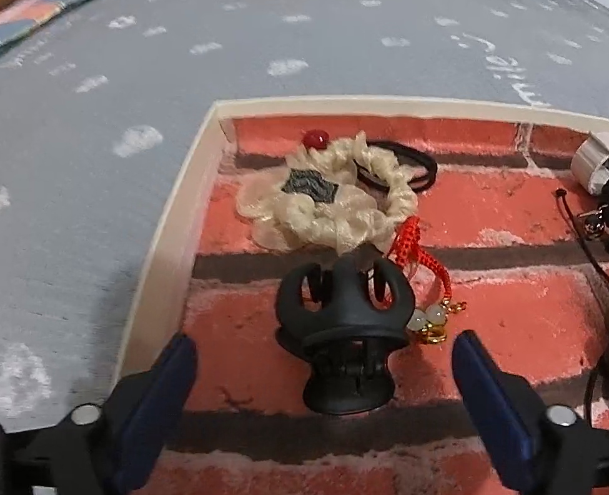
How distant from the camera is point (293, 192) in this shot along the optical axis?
7.16 inches

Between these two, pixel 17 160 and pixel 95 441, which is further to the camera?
pixel 17 160

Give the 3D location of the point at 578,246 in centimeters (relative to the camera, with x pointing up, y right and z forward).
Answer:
(0.0, 14.9, 17.3)

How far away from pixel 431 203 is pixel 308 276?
99 mm

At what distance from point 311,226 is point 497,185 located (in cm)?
12.4

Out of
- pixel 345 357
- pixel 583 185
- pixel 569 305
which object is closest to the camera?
pixel 345 357

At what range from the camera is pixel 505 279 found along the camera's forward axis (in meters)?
0.163

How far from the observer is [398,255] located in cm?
13.6

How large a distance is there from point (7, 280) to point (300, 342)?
17.9 centimetres

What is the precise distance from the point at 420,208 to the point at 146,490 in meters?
0.182

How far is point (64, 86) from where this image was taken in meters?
0.357

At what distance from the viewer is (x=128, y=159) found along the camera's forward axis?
0.244m

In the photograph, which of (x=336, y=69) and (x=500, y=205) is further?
(x=336, y=69)

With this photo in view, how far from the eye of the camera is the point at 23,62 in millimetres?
483

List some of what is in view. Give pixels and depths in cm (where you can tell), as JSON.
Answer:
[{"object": "brick-print tray", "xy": [173, 239], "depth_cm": 15.8}, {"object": "red string charm", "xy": [416, 270]}]

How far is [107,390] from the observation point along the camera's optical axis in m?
0.137

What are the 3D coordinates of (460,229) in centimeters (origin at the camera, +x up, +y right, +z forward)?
(0.9, 7.9, 18.6)

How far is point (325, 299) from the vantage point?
0.439 ft
